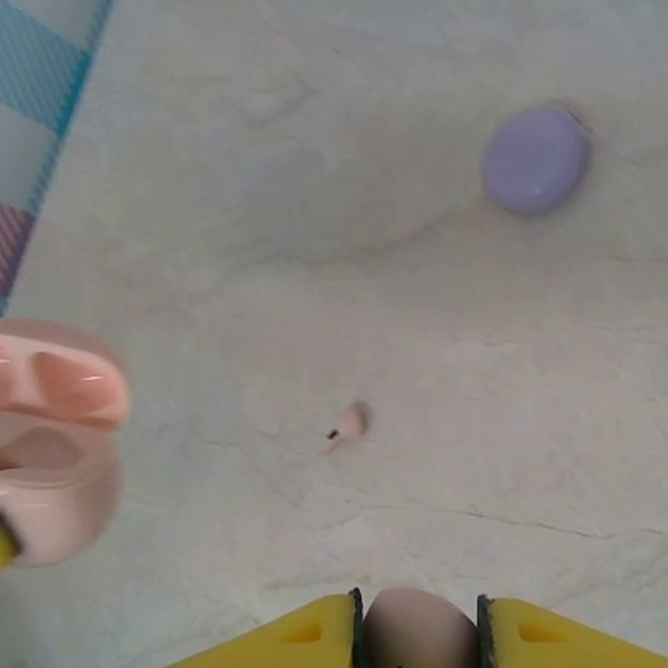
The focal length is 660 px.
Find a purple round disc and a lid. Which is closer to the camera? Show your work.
Purple round disc: at (538, 154), depth ≈ 30.1 cm
Lid: at (46, 369), depth ≈ 14.0 cm
Depths: 14.0 < 30.1
Closer: lid
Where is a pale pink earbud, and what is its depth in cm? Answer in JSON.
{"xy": [422, 643], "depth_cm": 8.2}
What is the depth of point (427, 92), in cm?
37.1
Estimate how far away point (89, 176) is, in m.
0.57
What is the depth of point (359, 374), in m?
0.36
